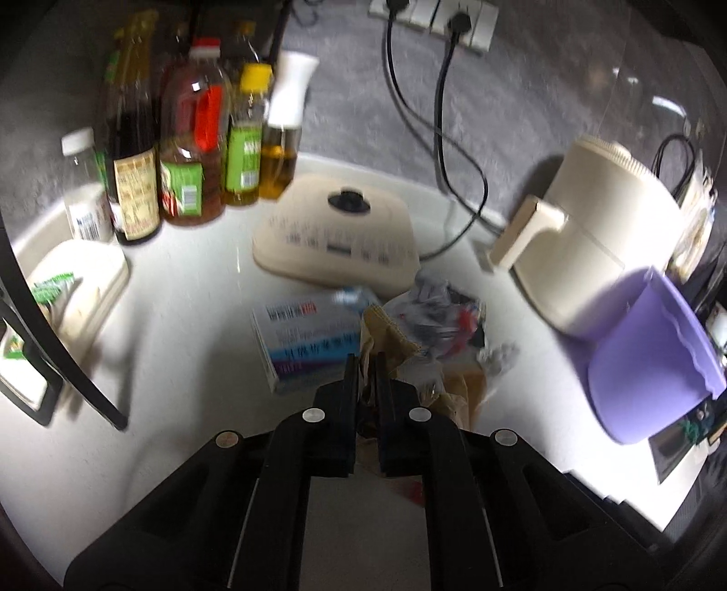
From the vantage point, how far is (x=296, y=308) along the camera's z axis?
0.209 meters

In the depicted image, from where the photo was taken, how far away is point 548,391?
24.3 centimetres

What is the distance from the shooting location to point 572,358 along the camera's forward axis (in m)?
0.296

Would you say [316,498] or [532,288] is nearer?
[316,498]

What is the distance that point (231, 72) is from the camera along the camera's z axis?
23.0 centimetres

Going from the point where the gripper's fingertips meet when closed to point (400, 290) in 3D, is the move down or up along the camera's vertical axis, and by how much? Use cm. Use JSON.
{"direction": "up", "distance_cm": 3.6}

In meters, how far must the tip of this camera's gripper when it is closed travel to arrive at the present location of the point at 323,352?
0.064

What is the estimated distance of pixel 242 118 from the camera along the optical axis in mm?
262

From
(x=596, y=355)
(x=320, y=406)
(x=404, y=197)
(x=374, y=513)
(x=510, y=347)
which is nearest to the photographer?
(x=320, y=406)

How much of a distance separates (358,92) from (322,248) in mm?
260

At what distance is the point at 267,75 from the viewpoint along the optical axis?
23.8 centimetres

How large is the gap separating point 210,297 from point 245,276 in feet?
0.140

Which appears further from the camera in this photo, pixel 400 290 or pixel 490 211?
pixel 490 211

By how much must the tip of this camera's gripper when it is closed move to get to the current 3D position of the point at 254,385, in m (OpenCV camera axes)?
(-0.076, 0.030, 0.046)

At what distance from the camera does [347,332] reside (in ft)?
0.674

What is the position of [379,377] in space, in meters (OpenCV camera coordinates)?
(0.006, 0.031, 0.099)

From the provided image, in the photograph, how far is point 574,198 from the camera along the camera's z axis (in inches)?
10.94

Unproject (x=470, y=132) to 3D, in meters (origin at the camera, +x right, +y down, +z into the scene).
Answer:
(0.168, -0.249, 0.363)

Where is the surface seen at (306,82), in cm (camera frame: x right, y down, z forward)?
(-7.1, -26.5, 27.5)

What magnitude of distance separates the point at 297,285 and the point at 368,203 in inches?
6.63

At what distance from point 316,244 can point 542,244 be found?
0.313 m

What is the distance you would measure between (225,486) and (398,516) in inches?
5.47

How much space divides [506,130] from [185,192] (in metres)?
0.462

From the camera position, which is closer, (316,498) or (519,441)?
(519,441)

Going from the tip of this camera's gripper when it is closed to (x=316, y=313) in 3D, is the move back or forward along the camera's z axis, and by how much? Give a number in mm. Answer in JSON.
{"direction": "forward", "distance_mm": 80}

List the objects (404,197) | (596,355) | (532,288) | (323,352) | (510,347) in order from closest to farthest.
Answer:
1. (323,352)
2. (510,347)
3. (596,355)
4. (532,288)
5. (404,197)

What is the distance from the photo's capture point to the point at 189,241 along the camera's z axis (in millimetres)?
265
